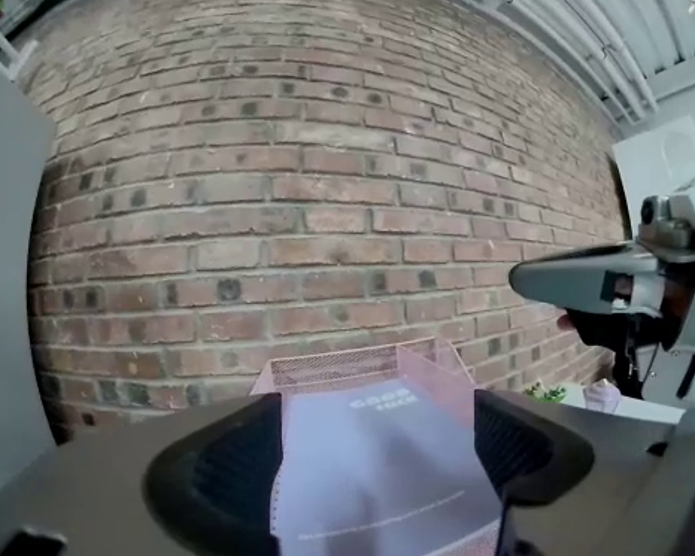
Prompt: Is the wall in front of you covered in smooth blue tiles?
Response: No, the wall is made of reddish-brown bricks.

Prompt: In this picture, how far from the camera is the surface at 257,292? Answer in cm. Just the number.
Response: 37.2

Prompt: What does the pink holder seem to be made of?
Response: It seems to be made of pink metal mesh.

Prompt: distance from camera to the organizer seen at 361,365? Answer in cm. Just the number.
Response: 39.1

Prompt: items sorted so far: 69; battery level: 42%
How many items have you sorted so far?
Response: I have sorted 69 items so far.

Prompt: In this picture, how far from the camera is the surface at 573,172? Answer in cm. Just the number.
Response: 59.5

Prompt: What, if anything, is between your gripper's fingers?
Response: A pale purple notebook or booklet

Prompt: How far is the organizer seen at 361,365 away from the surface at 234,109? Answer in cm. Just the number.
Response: 55.3

